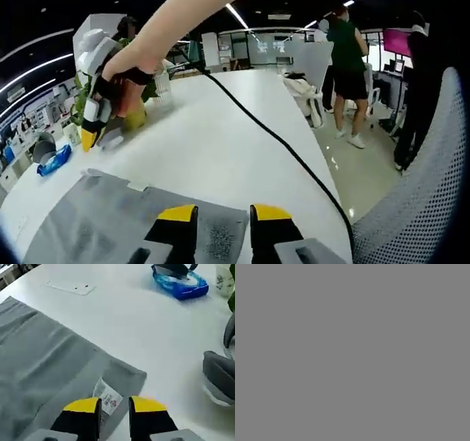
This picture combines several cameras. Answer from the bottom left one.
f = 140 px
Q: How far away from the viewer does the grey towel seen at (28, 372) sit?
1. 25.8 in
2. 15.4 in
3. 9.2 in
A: 3
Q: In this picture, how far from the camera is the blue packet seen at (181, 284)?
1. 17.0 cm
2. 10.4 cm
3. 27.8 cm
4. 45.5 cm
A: 3
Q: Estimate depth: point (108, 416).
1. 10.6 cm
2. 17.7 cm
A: 2
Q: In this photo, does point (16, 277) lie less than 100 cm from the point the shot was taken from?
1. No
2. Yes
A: 1
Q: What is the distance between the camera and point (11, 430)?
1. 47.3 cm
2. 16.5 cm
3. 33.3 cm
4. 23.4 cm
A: 2
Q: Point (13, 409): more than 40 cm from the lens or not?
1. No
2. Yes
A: 1
